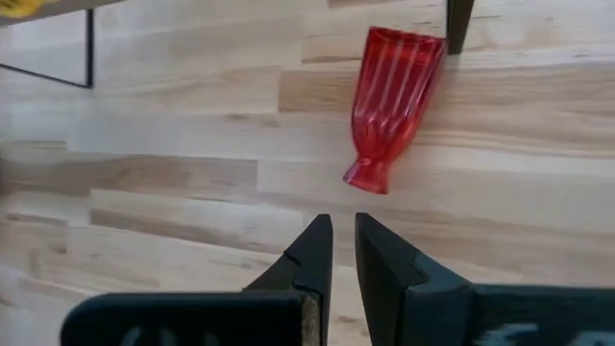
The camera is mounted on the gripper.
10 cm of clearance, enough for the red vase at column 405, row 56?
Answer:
Yes.
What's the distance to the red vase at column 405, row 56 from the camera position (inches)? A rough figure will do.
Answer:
8 in.
